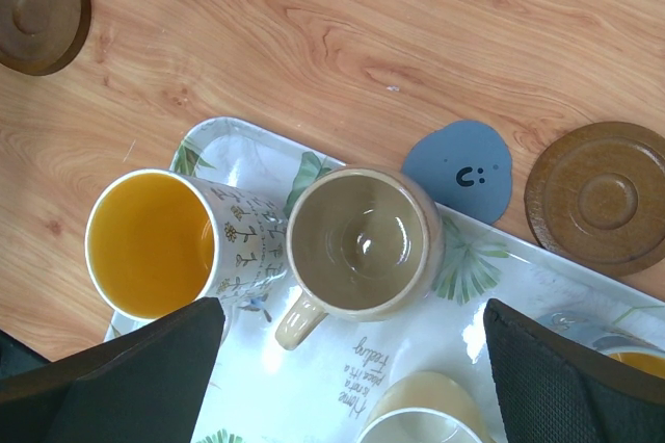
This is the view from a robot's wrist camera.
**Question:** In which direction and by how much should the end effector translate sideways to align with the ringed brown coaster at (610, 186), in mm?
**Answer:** Should be 179 millimetres to the right.

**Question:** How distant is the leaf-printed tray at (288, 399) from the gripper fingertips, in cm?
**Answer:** Roughly 24.7 centimetres.

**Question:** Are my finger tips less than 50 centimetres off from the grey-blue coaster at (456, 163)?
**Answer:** Yes.

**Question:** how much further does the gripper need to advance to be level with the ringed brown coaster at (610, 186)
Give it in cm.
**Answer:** It's 15.5 centimetres.

